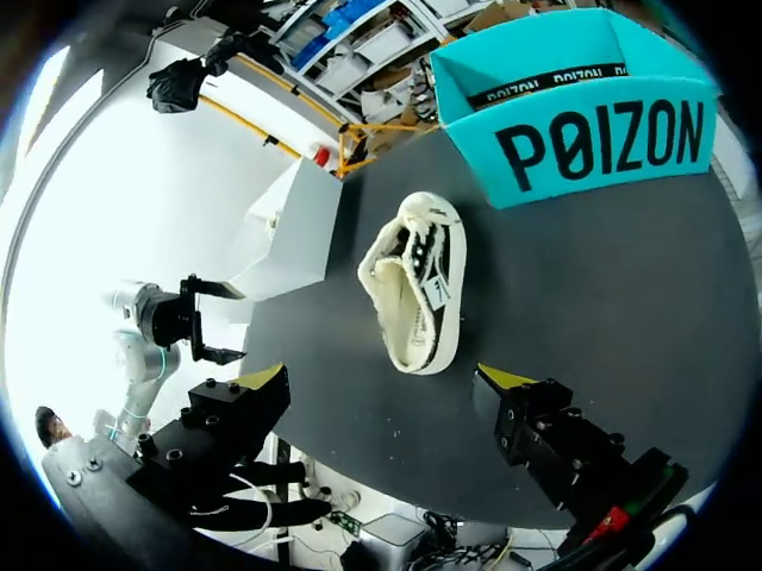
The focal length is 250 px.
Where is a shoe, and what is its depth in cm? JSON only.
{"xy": [418, 286], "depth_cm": 26.4}
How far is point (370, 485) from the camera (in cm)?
28.5
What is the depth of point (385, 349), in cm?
36.5
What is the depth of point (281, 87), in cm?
153.3
